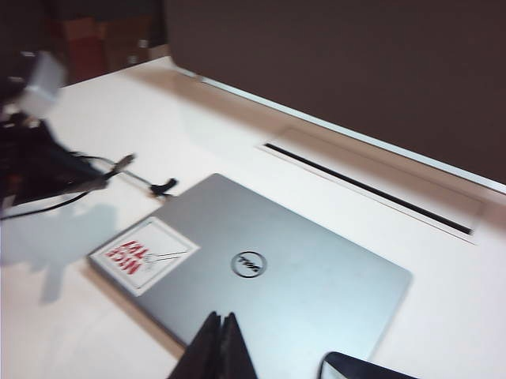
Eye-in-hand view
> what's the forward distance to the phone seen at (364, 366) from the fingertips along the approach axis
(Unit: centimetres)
Roughly 13.5 cm ahead of the tips.
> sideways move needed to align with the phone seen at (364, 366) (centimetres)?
10.3 cm to the right, approximately.
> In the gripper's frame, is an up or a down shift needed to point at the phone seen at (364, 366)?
Move down.
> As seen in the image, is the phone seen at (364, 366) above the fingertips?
No.
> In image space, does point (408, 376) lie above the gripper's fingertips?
No.
